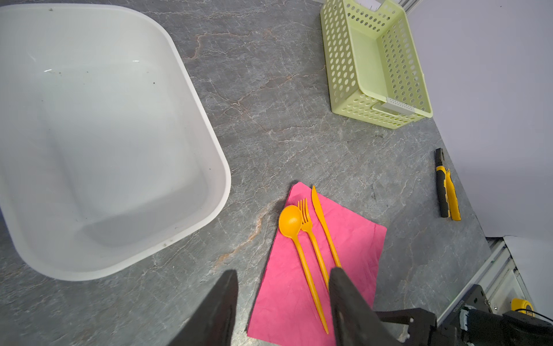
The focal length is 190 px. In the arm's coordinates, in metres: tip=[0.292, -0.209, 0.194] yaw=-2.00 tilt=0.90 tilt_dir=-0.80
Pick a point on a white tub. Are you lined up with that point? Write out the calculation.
White tub: at (207, 127)
Going straight down, the gripper lands at: (220, 261)
Gap right in the image ≈ -0.038 m
Gap up in the image ≈ 0.133 m
Image right, in the arm's axes = (cos(yaw), sin(yaw)) = (cos(-2.00), sin(-2.00)) = (-0.416, -0.909)
Image up, in the arm's axes = (-sin(yaw), cos(yaw)) = (0.909, -0.416)
Move = gap right * image right + gap up * image up = -0.038 * (-0.416, -0.909) + 0.133 * (0.909, -0.416) = (0.137, -0.021) m
Target = tip + move = (0.292, -0.209) + (0.137, -0.021) = (0.429, -0.230) m
Distance to move = sqrt(0.137^2 + (-0.021)^2) = 0.139 m
Lined up (within 0.02 m)? 0.139 >= 0.02, so no
